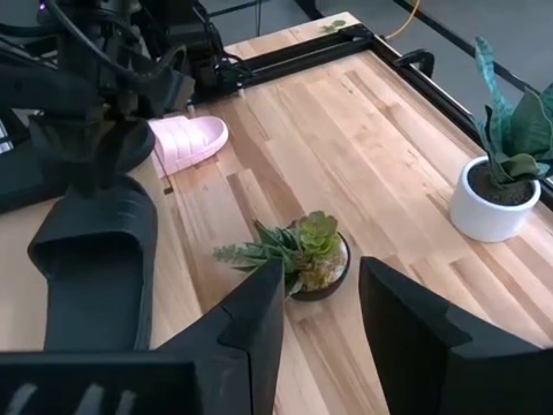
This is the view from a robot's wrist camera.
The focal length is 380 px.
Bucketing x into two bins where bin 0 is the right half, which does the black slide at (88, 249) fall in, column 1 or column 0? Column 1
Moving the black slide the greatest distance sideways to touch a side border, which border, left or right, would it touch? Right
